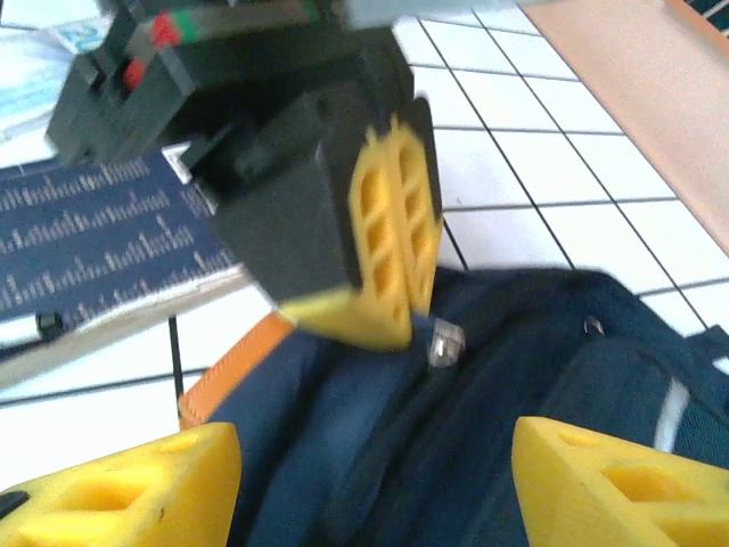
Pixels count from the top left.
fingertips to the bag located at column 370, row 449 under 36mm? (yes/no) Answer: No.
